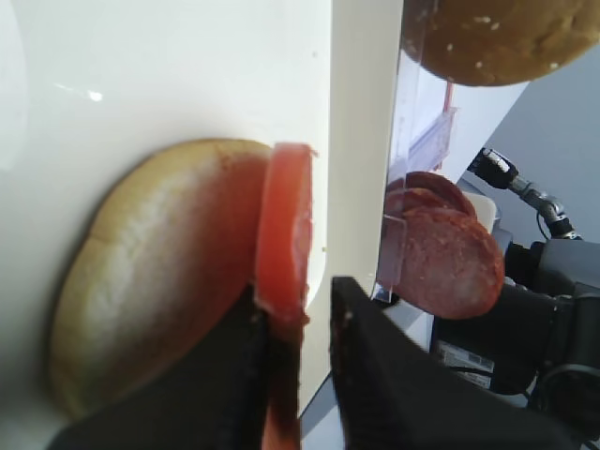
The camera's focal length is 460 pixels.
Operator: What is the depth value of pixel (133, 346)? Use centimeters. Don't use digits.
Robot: ten centimetres
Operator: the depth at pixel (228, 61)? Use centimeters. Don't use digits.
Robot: thirteen centimetres
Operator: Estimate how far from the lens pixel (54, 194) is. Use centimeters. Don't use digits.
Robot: nine centimetres
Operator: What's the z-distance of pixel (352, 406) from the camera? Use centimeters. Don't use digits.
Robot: nine centimetres
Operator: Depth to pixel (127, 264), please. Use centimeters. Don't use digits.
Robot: ten centimetres
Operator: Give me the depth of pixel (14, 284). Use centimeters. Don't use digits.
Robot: nine centimetres
